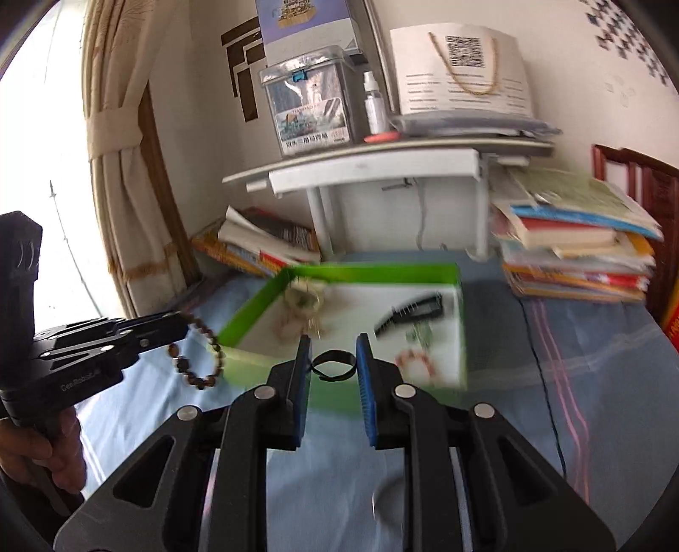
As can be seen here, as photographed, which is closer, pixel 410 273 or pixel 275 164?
pixel 275 164

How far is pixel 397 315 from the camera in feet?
1.140

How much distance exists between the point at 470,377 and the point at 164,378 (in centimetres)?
43.1

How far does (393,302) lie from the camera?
0.373 meters

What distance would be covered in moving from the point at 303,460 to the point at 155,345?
0.565 feet

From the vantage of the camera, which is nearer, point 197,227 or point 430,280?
point 430,280

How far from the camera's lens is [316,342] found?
0.357 metres

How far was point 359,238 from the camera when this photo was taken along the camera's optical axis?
2.037 feet

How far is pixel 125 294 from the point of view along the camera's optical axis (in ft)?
1.318

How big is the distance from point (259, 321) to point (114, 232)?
0.337 m

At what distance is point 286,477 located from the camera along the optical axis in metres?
0.189

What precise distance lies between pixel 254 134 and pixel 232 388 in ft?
1.853

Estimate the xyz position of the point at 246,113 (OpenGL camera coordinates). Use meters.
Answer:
(-0.223, 0.405, -0.533)

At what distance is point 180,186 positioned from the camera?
51.9 centimetres

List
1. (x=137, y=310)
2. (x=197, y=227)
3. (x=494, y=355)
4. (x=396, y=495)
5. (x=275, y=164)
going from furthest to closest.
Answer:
(x=197, y=227) > (x=137, y=310) > (x=275, y=164) > (x=494, y=355) > (x=396, y=495)

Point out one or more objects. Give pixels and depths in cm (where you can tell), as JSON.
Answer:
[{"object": "thin black ring-shaped band", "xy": [333, 365]}, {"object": "brown bead bracelet", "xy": [200, 361]}, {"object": "green-walled tray", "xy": [251, 314], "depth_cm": 34.7}, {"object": "black hair clip", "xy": [410, 314], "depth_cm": 34.4}, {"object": "curtain", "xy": [123, 140]}, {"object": "red-and-white bracelet", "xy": [422, 356]}]

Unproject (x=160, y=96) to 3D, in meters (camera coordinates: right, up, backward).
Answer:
(-0.420, 0.429, -0.403)

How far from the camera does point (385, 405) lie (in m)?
0.073
